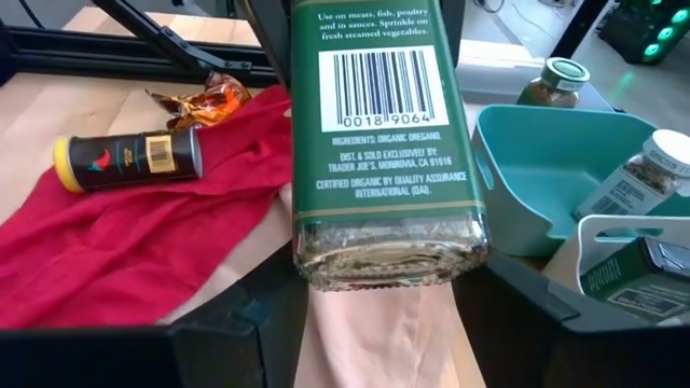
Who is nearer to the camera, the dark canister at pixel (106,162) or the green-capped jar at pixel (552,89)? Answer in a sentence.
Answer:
The dark canister sits closer.
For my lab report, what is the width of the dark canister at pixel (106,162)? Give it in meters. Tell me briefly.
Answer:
Around 0.043 meters, I'd say.
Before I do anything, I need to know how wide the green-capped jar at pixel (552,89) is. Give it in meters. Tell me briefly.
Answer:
0.047 meters wide.
